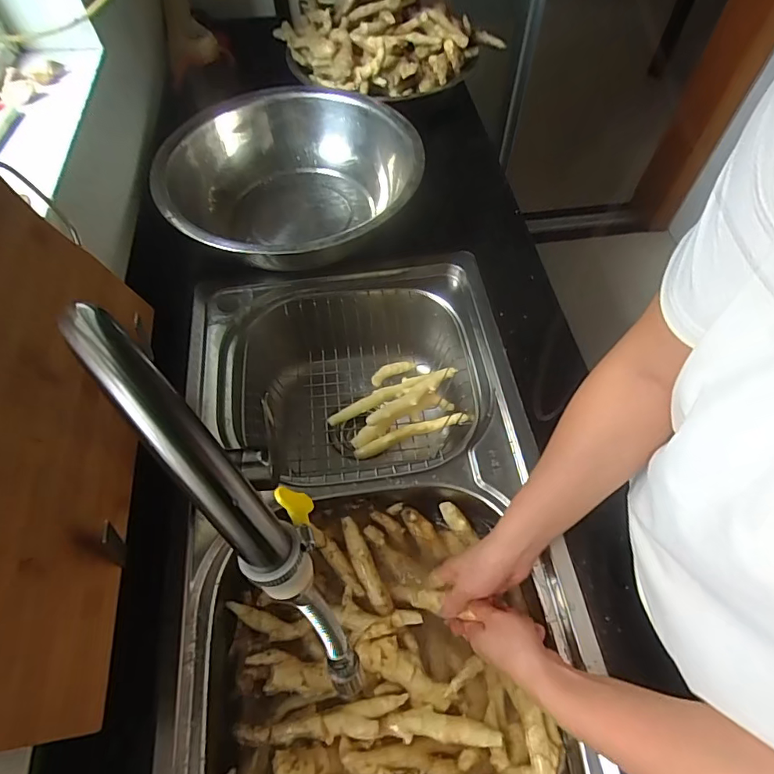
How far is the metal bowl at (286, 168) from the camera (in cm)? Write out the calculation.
Edge pixels: (149, 175), (423, 175)
Real size ~ 41.5 cm
Size in pixels = 423 - 149 = 274 px
Focal length ~ 490 px
Depth = focal length * real size / size in pixels = 490 * 41.5 / 274 = 74.2 cm
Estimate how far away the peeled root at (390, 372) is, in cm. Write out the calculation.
Edge pixels: (372, 384), (414, 362)
Real size ~ 7.2 cm
Size in pixels = sqrt((414 - 372)**2 + (384 - 362)**2) = 47 px
Depth = focal length * real size / size in pixels = 490 * 7.2 / 47 = 75.1 cm
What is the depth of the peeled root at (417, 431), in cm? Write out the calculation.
Edge pixels: (354, 453), (466, 413)
Real size ~ 16.5 cm
Size in pixels = sqrt((466 - 354)**2 + (453 - 413)**2) = 119 px
Depth = focal length * real size / size in pixels = 490 * 16.5 / 119 = 67.9 cm
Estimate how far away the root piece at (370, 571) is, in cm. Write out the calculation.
Edge pixels: (342, 518), (386, 614)
Real size ~ 11.8 cm
Size in pixels = sqrt((386 - 342)**2 + (614 - 518)**2) = 106 px
Depth = focal length * real size / size in pixels = 490 * 11.8 / 106 = 54.5 cm
